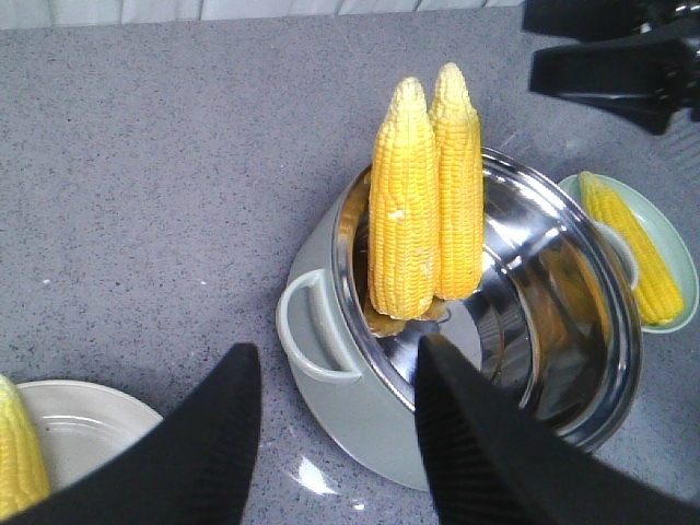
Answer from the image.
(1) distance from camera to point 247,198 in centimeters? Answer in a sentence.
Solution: Along the camera's viewing axis, point 247,198 is 50.4 centimetres out.
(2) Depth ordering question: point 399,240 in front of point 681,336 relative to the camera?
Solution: Yes
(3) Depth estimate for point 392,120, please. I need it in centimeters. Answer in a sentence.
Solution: In camera coordinates, point 392,120 has a depth of 33.1 centimetres.
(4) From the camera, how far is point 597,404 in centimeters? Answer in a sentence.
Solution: The camera's distance to point 597,404 comes out to 36.1 centimetres.
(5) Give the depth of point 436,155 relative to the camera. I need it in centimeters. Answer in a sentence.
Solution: Measured from the camera, point 436,155 is 34.8 centimetres away.
